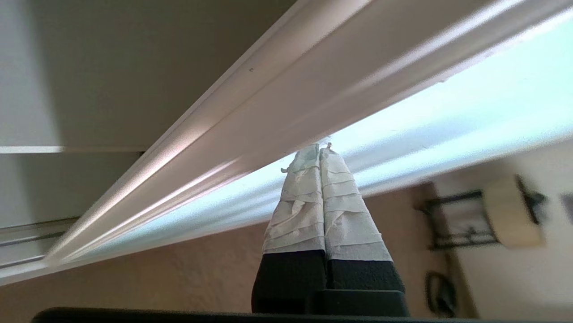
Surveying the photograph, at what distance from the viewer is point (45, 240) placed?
1.899 ft

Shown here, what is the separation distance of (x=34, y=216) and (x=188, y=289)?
16.66 inches

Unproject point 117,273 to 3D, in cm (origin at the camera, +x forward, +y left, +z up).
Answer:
(72.6, 43.0, -27.2)

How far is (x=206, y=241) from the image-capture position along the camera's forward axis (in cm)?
91.4

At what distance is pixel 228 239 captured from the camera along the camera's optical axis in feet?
3.157

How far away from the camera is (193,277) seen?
0.852 m

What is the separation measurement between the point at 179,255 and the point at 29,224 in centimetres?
36.5

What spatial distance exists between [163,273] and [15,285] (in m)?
0.301

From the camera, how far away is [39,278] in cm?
62.6

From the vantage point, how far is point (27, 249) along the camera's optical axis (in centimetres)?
55.9

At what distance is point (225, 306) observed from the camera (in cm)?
89.3

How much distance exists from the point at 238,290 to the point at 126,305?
329mm

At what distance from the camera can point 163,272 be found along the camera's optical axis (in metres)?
0.799

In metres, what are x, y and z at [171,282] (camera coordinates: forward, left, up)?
(0.806, 0.324, -0.326)

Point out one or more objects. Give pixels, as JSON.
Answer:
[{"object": "door", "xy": [447, 103]}]
